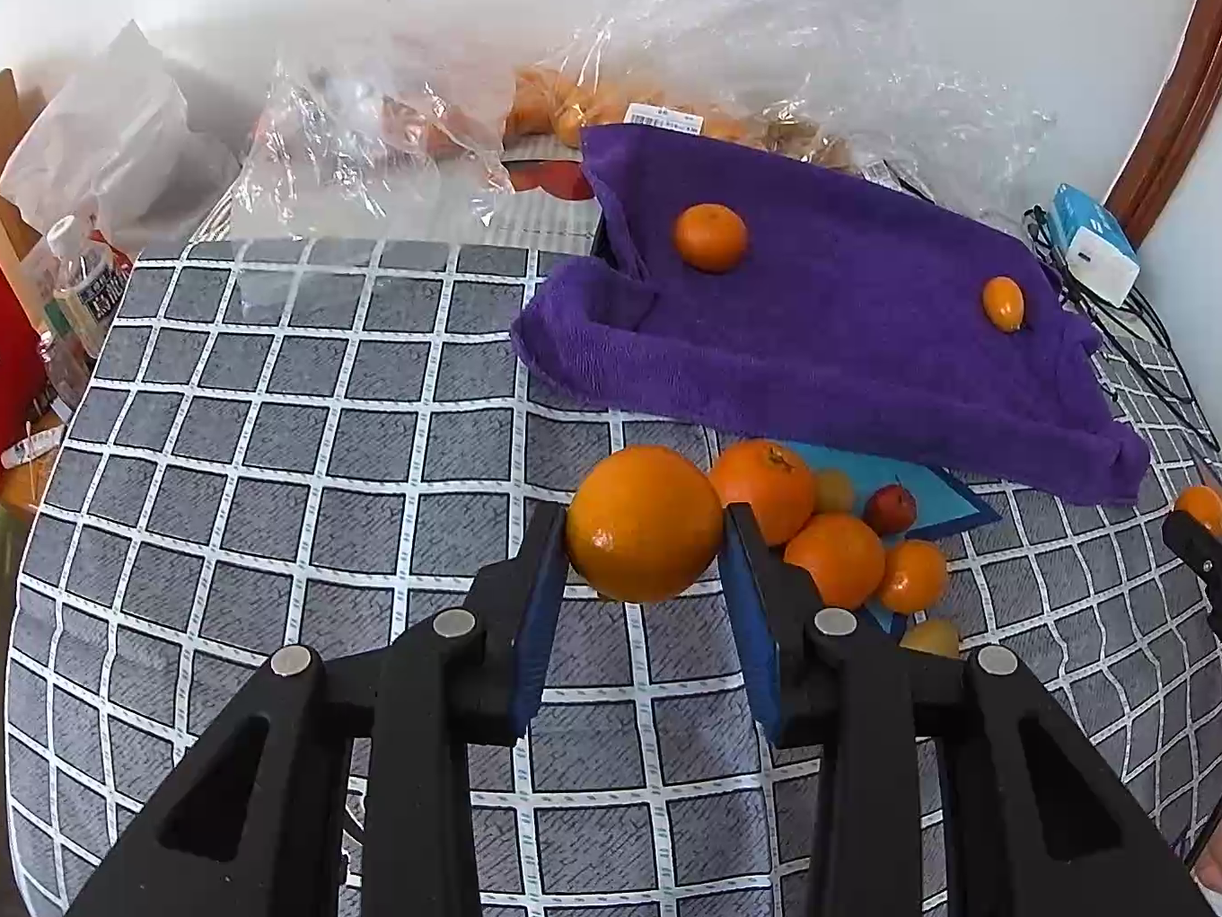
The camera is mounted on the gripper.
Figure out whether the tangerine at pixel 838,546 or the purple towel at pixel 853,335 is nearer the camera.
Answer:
The tangerine is nearer the lens.
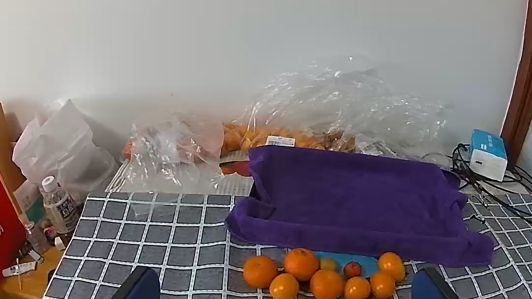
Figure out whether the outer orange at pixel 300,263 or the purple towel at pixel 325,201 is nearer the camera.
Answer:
The outer orange is nearer the lens.
